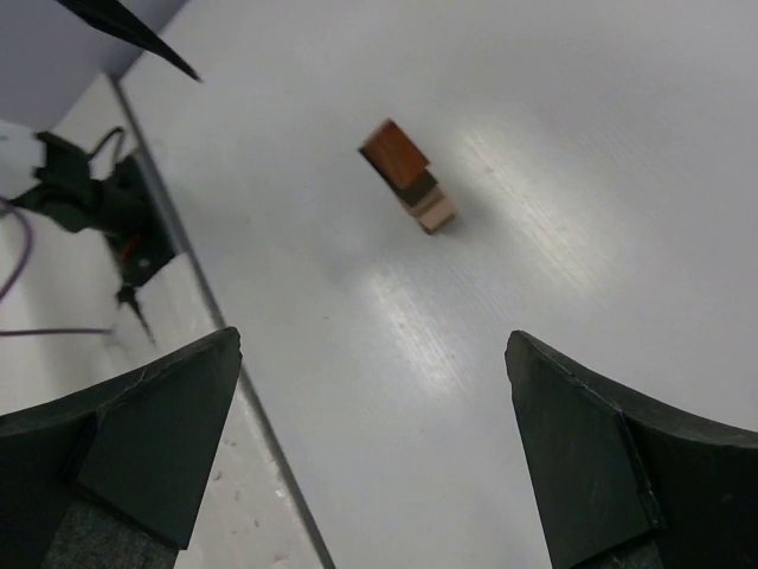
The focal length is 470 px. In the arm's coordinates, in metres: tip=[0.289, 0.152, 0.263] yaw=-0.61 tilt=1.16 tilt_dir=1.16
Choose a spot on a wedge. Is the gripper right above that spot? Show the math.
Wedge: at (394, 154)
Where the gripper would land: (520, 373)
Offset right in the image ≈ -0.061 m
Offset up in the image ≈ 0.153 m
Image right, in the arm's axes = (cos(yaw), sin(yaw)) = (cos(-0.61), sin(-0.61)) = (0.820, -0.573)
Image up, in the arm's axes = (-sin(yaw), cos(yaw)) = (0.573, 0.820)
Move = offset right × image right + offset up × image up = -0.061 × (0.820, -0.573) + 0.153 × (0.573, 0.820) = (0.038, 0.160) m
Goal = tip + move = (0.289, 0.152) + (0.038, 0.160) = (0.327, 0.312) m
Length of the move = √(0.038² + 0.160²) = 0.164 m
Lined up (within 0.02 m)? 0.164 ≥ 0.02, so no
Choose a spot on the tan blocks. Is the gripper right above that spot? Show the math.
Tan blocks: at (434, 210)
Where the gripper would land: (520, 373)
Offset right in the image ≈ -0.055 m
Offset up in the image ≈ 0.133 m
Image right, in the arm's axes = (cos(yaw), sin(yaw)) = (cos(-0.61), sin(-0.61)) = (0.820, -0.573)
Image up, in the arm's axes = (-sin(yaw), cos(yaw)) = (0.573, 0.820)
Move = offset right × image right + offset up × image up = -0.055 × (0.820, -0.573) + 0.133 × (0.573, 0.820) = (0.031, 0.141) m
Goal = tip + move = (0.289, 0.152) + (0.031, 0.141) = (0.320, 0.293) m
Length of the move = √(0.031² + 0.141²) = 0.144 m
Lined up (within 0.02 m)? 0.144 ≥ 0.02, so no
